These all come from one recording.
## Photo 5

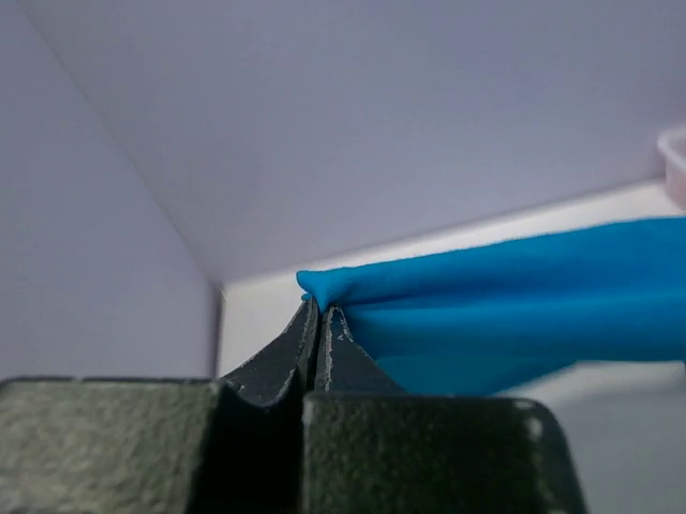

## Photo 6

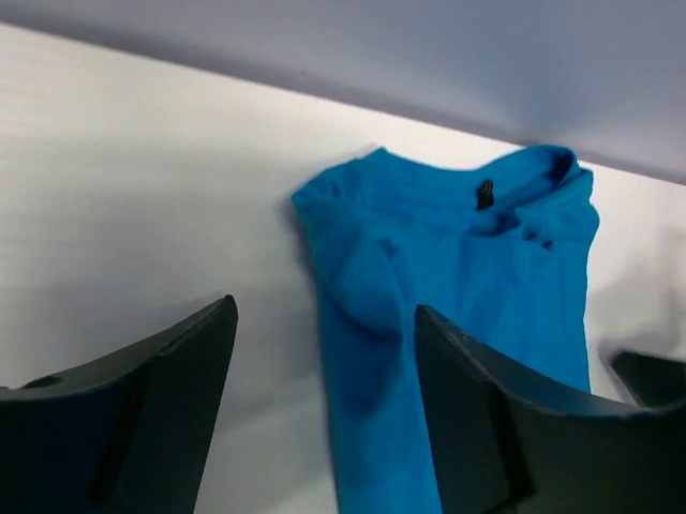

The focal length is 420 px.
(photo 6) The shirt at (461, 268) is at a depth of 9.0 inches.
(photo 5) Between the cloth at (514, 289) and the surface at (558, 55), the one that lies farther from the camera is the surface at (558, 55).
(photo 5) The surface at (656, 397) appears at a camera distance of 20.9 inches.
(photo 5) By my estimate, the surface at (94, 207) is 20.2 inches from the camera.
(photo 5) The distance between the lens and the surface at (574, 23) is 22.4 inches.
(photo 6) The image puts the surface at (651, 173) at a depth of 16.1 inches.
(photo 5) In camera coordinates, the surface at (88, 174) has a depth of 20.4 inches.
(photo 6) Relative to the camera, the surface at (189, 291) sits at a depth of 6.0 inches.
